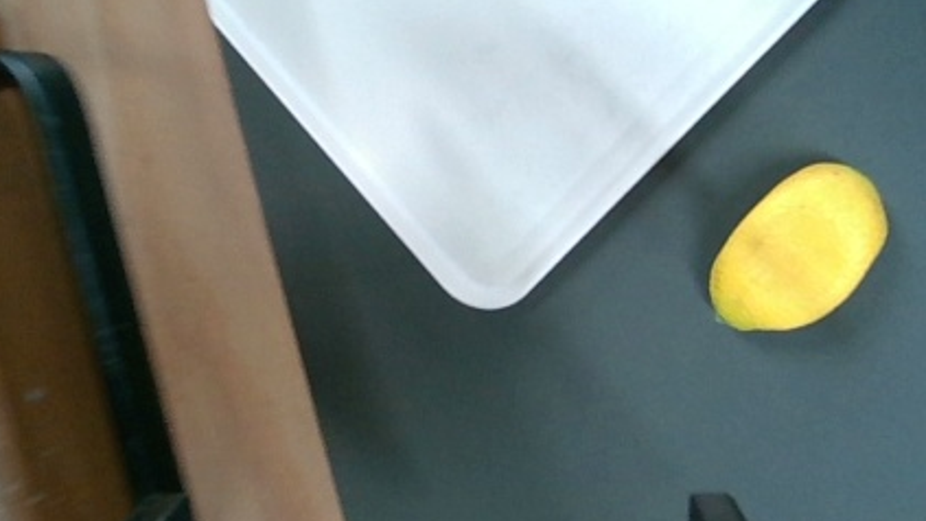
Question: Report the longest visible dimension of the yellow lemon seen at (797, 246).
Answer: About 0.086 m

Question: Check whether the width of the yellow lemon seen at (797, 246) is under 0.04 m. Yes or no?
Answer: No

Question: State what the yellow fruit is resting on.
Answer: The yellow fruit is resting on the dark grey surface.

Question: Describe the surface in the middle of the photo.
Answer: A plain dark grey surface

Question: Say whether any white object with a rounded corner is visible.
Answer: Yes, there is one

